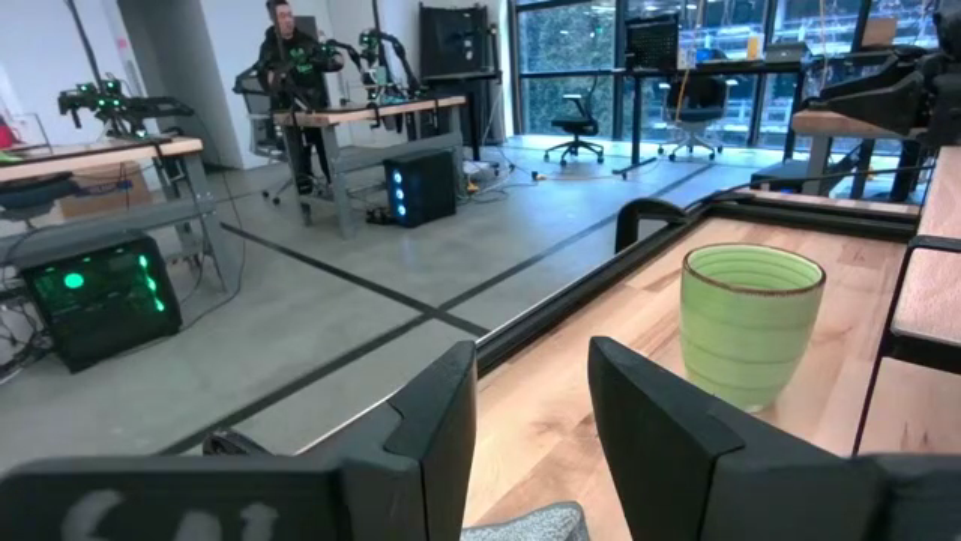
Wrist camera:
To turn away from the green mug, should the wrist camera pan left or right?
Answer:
left
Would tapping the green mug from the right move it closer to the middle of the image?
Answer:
yes
